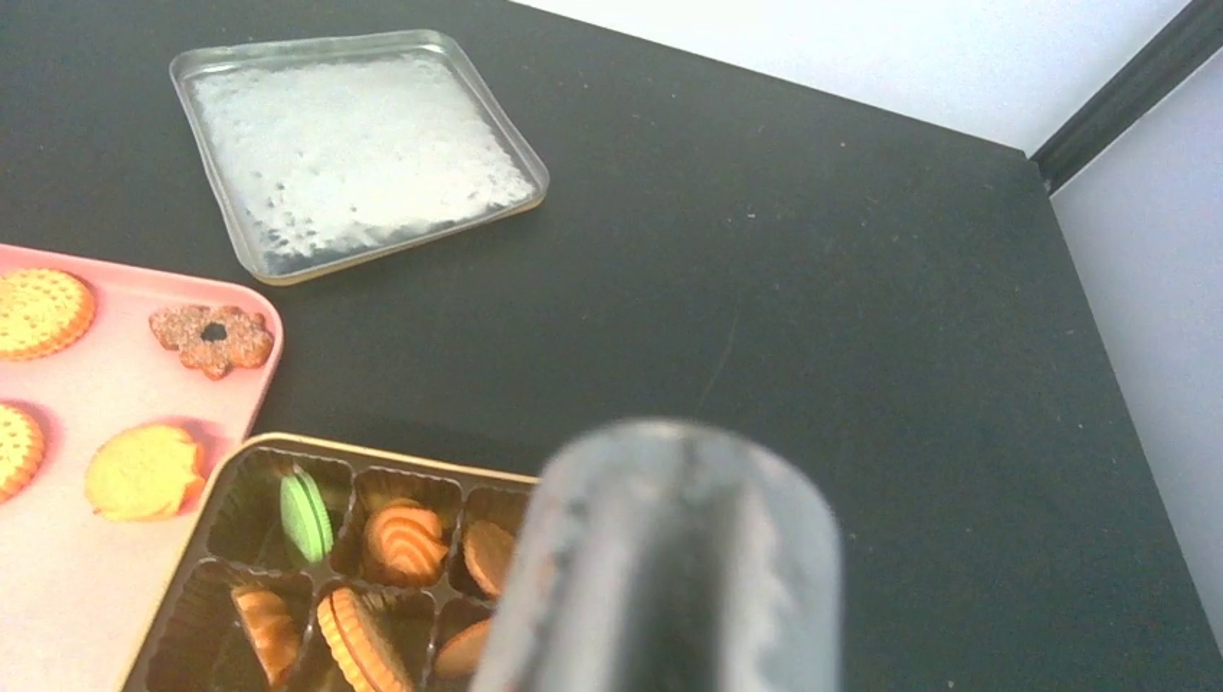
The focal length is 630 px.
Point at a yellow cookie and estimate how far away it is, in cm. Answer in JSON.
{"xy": [43, 296], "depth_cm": 28.8}
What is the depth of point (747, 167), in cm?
47.0
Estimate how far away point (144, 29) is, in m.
0.41
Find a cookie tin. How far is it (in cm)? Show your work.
Location: (367, 154)
Opposite edges: (207, 178), (489, 89)
Span in pixels = sqrt((489 - 207)^2 + (178 - 89)^2) = 296 px
Actual span ≈ 18.9 cm
Distance = focal length * actual span / span in pixels = 630 * 18.9 / 296 = 40.2 cm
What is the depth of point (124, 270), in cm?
30.5
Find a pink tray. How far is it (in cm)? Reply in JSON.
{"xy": [87, 568], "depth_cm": 24.5}
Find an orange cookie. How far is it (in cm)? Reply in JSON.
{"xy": [371, 666], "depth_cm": 20.0}
